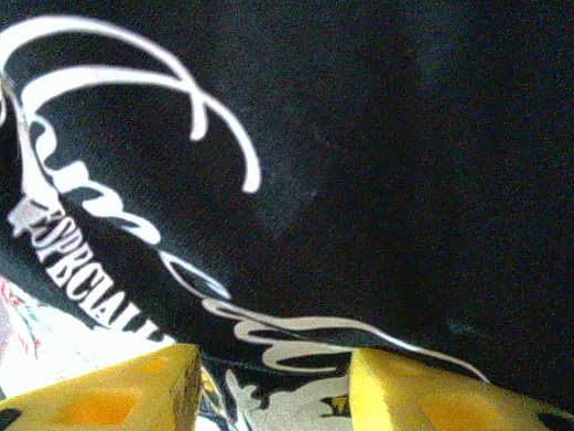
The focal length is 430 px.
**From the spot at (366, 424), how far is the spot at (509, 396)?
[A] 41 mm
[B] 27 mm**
[B]

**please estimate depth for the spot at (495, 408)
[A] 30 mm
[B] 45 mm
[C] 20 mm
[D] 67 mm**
[D]

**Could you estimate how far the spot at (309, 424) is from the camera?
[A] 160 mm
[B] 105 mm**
[B]

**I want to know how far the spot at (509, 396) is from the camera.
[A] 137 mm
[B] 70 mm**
[B]

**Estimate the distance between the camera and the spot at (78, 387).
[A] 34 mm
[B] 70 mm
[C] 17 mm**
[B]

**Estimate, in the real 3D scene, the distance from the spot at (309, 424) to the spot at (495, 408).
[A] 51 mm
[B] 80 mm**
[A]

